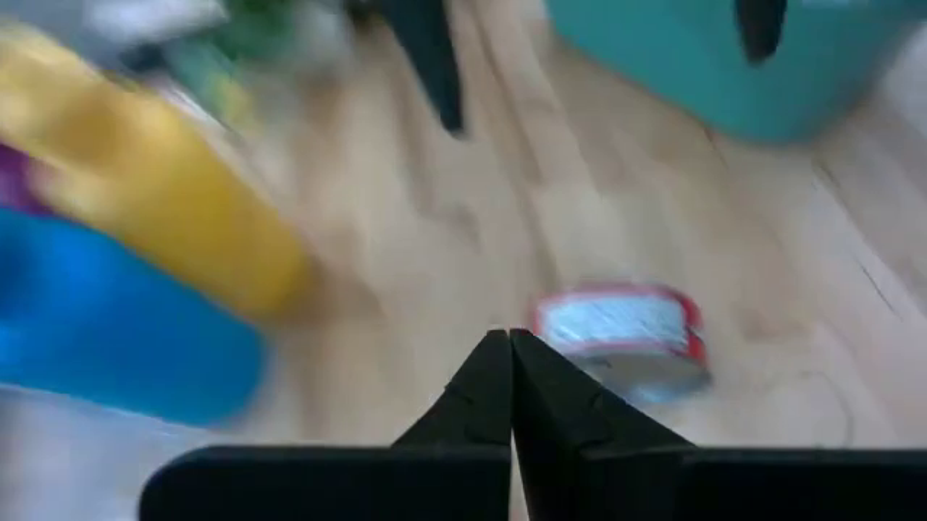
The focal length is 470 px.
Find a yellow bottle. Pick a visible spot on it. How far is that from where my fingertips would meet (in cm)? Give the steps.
Where the fingertips would meet: pixel (511, 347), depth ≈ 11.0 cm
Yellow bottle: pixel (139, 180), depth ≈ 21.5 cm
Forward = object depth - fingertip depth = 21.5 - 11.0 = 10.5 cm
Right of the fingertips ≈ -16.2 cm
Down from the fingertips ≈ -5.9 cm
Total distance = sqrt(forward^2 + right^2 + down^2) = sqrt(10.5^2 + (-16.2)^2 + (-5.9)^2) = 20.2 cm
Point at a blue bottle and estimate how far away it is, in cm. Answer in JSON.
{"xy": [118, 340], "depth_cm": 20.8}
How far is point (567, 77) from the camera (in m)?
0.38
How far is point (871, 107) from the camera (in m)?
0.31
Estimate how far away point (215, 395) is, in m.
0.27
